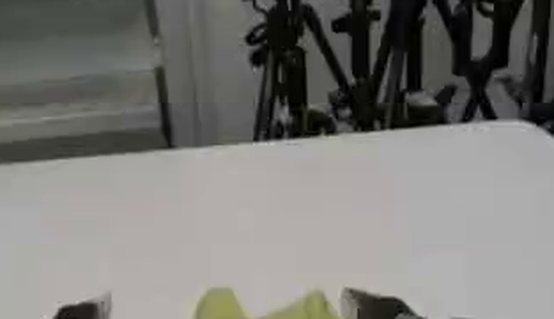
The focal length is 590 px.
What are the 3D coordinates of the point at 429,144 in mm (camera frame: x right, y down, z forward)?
(156, -15, 627)

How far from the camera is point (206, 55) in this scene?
162.6 centimetres

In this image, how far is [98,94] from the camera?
4.171 feet

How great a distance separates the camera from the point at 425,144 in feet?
2.06

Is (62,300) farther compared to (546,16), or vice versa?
(546,16)

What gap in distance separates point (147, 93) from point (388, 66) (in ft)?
1.73

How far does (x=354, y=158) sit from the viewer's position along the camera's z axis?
602 mm

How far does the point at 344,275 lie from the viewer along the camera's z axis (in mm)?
395

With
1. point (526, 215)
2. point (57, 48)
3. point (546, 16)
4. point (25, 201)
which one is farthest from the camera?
point (57, 48)

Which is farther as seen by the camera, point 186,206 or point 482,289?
point 186,206

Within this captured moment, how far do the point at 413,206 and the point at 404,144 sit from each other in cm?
15.5

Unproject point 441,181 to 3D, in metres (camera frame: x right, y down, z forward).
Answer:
(0.143, 0.020, 0.534)

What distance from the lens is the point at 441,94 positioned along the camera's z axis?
4.532 feet

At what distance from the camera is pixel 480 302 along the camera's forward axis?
1.175 feet

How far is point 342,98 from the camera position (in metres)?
1.27

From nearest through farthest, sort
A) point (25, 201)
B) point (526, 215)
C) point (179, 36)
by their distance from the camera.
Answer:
point (526, 215) < point (25, 201) < point (179, 36)

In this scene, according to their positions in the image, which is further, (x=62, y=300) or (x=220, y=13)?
(x=220, y=13)

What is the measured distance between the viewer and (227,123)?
1685mm

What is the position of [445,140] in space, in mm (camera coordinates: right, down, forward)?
(174, -19, 636)

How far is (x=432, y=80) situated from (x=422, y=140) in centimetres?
95.5

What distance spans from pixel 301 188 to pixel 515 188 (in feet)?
0.59

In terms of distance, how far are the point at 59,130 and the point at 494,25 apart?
99.4 cm

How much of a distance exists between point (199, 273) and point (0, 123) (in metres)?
0.89
